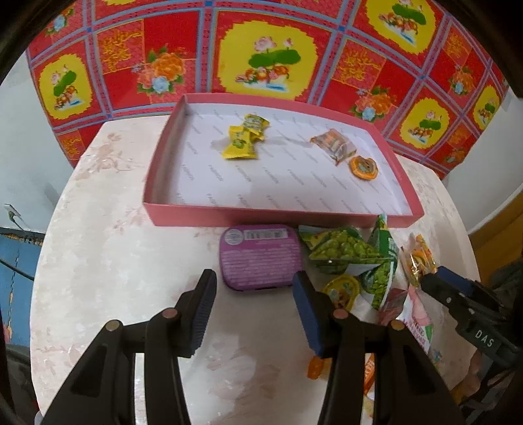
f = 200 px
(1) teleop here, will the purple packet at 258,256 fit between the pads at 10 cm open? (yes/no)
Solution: yes
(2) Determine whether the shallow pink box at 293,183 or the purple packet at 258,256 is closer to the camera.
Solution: purple packet
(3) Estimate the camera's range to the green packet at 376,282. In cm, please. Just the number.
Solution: 11.9
